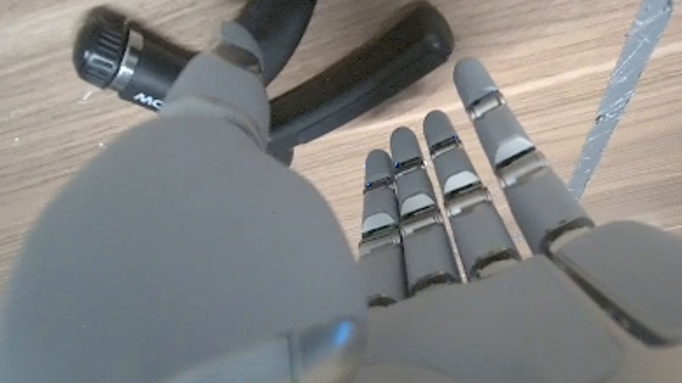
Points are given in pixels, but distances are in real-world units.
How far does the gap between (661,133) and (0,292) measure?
54.3 centimetres

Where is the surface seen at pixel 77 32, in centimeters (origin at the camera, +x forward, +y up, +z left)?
(16.6, 5.5, 9.6)

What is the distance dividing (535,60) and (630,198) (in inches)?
9.89

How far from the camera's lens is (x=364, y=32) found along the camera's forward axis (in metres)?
0.164

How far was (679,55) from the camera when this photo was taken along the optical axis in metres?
0.185

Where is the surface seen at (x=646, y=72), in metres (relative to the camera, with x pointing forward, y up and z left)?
(0.196, 0.062, -0.173)

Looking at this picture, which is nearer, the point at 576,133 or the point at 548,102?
the point at 548,102

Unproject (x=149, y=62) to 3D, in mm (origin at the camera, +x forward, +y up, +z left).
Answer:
(162, 45, 70)

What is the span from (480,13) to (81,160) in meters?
0.215

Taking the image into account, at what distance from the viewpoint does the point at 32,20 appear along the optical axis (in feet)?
0.529

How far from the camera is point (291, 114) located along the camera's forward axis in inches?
6.98

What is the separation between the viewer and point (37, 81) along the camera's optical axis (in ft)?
0.608

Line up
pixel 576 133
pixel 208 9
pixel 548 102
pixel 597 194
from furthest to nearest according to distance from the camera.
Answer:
pixel 597 194, pixel 576 133, pixel 548 102, pixel 208 9

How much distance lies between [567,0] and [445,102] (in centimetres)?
7.3

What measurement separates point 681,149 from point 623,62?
0.148 metres

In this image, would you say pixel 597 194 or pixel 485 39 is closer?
pixel 485 39

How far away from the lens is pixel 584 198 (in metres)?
0.331

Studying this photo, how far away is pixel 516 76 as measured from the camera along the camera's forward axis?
194mm

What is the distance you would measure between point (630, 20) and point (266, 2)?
0.165 meters

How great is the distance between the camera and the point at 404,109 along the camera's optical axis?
0.692ft

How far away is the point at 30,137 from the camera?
8.46 inches

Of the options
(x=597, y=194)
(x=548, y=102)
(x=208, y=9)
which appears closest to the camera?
(x=208, y=9)

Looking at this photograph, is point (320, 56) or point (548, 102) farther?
point (548, 102)
